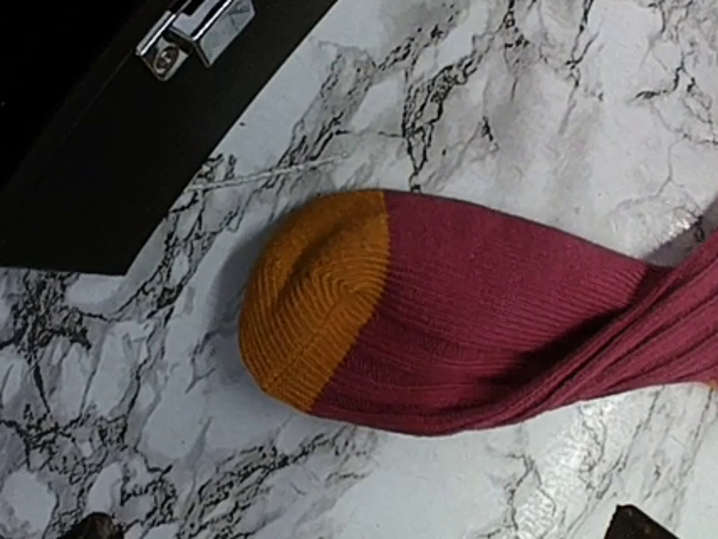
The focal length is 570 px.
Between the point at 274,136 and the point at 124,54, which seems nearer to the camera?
the point at 124,54

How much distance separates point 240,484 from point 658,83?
0.196 m

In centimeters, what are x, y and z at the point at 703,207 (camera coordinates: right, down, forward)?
(12.2, -2.1, 17.5)

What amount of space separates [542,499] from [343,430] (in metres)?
0.070

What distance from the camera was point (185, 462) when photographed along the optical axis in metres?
0.165

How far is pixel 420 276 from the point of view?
0.150 m

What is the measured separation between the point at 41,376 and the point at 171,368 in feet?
0.154

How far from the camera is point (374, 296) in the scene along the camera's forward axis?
0.149 metres

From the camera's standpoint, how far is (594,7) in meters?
0.176

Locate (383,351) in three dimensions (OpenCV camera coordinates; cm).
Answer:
(0.7, 2.2, 15.1)

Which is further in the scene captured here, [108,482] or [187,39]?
[108,482]

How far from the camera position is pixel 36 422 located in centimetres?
16.3

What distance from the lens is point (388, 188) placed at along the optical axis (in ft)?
0.559

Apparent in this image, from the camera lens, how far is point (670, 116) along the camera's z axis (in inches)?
6.92

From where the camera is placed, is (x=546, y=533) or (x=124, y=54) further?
(x=546, y=533)

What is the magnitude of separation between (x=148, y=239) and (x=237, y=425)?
0.207 ft

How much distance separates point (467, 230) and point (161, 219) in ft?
0.298

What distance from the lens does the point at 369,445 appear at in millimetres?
167

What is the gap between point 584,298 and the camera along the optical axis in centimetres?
15.7

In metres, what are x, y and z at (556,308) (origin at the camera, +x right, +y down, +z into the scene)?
(0.056, 0.011, 0.156)

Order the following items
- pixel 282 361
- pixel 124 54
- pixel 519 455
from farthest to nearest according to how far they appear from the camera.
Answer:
pixel 519 455 → pixel 282 361 → pixel 124 54

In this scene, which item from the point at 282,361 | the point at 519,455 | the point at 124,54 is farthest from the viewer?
the point at 519,455
